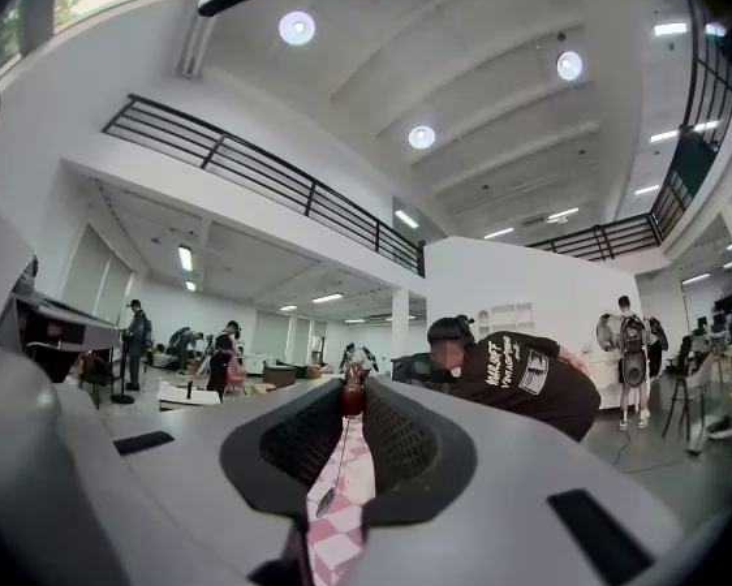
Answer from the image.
please estimate depth for the point at (235, 236)
Tell me briefly. Its depth is about 2.66 m.
what is distance between the point at (522, 296) and the point at (429, 370)
Tell me briefly. 3.02 m or so.
Could you tell me how far apart the point at (235, 236) and the point at (421, 287) really are? Tell me briefly. Just about 3.91 m.
Checking: how far is the point at (429, 370) from my camera right now? Tell me briefly. It's 1.20 m away.
I want the depth gap: how far behind the point at (199, 278) is the point at (309, 335)? Tell me briefly. The gap is 3.47 m.
